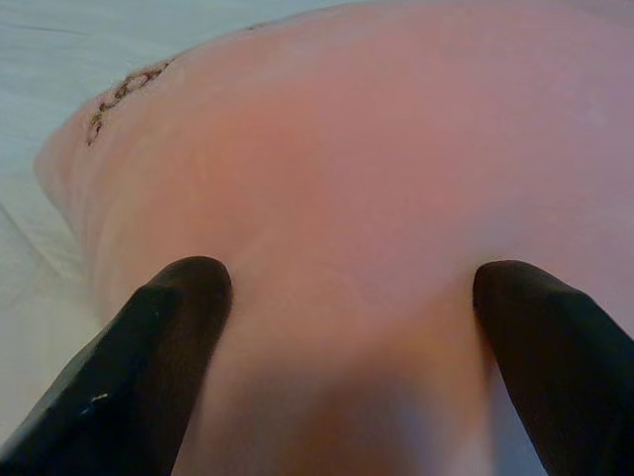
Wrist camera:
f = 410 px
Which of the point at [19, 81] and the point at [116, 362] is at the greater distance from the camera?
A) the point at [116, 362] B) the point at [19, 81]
B

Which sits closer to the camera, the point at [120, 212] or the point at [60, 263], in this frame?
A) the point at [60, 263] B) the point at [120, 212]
B

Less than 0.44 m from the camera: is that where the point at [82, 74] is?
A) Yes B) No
A

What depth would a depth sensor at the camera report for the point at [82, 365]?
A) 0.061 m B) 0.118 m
A

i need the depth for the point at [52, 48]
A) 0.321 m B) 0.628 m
A

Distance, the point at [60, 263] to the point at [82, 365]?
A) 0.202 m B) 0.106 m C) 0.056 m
A

